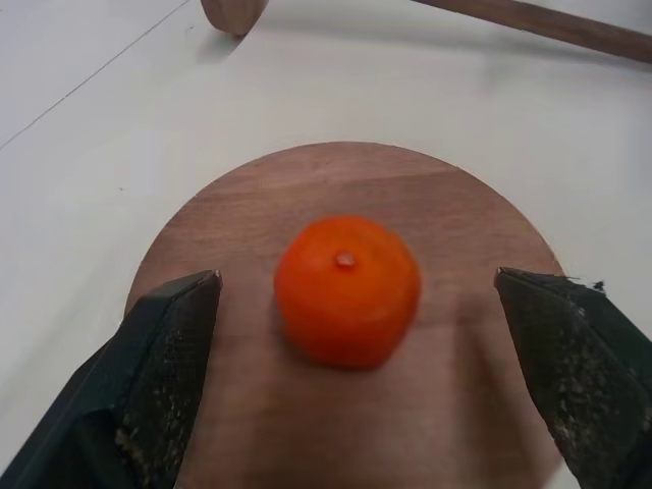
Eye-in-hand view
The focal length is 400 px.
Operator: If I'm looking through this camera, how far away is point [574, 412] in cm? Digits only.
Robot: 7.0
Operator: Find the distance between point [605, 50] and the camera. (in cm) Digits only.
Robot: 21.3
Operator: Depth estimate for point [157, 295], please. (in cm) Digits only.
Robot: 7.6
Operator: How far does the camera sit from point [536, 367] in cm? Digits only.
Robot: 8.2
Operator: Need depth of point [284, 457] from the camera. (in cm) Digits only.
Robot: 10.2
